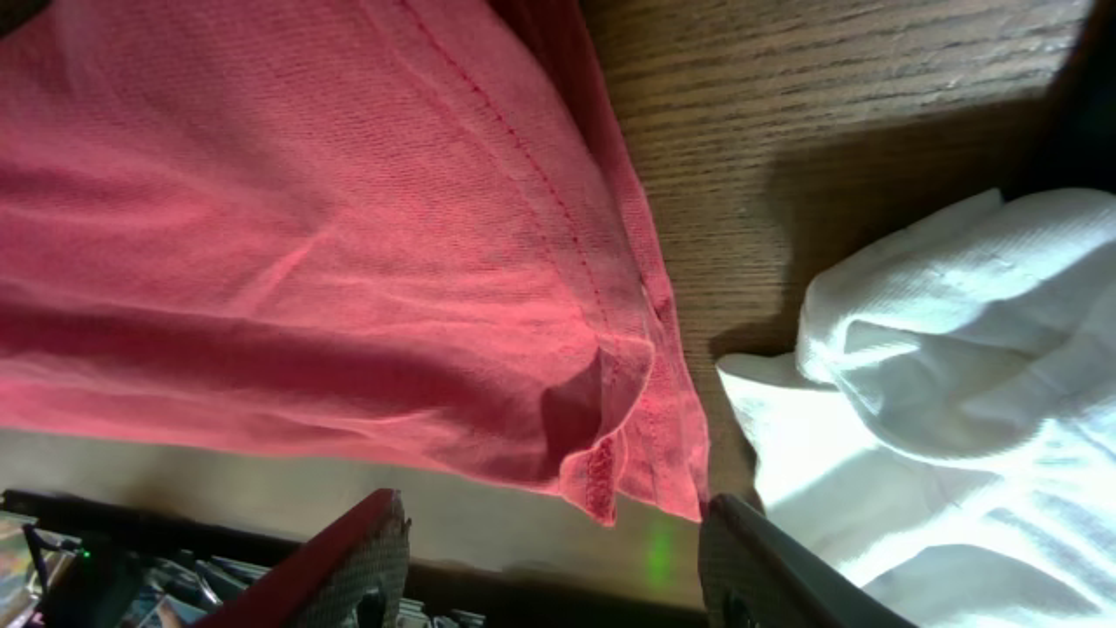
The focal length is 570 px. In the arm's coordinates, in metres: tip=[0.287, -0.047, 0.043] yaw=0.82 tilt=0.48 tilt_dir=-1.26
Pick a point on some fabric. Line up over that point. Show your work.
Fabric: pixel (332, 264)
Where the gripper would land: (602, 332)
Error right in the image ≈ -0.064 m
Error up in the image ≈ 0.003 m
Image right, in the arm's axes = (cos(yaw), sin(yaw)) = (cos(0.82), sin(0.82)) = (0.682, 0.731)
Image up, in the arm's axes = (-sin(yaw), cos(yaw)) = (-0.731, 0.682)
Move = error right × image right + error up × image up = -0.064 × (0.682, 0.731) + 0.003 × (-0.731, 0.682) = (-0.046, -0.045) m
Target = tip + move = (0.287, -0.047) + (-0.046, -0.045) = (0.241, -0.092) m
Length of the move = √((-0.046)² + (-0.045)²) = 0.064 m
Already lined up (within 0.02 m)? 0.064 ≥ 0.02, so no
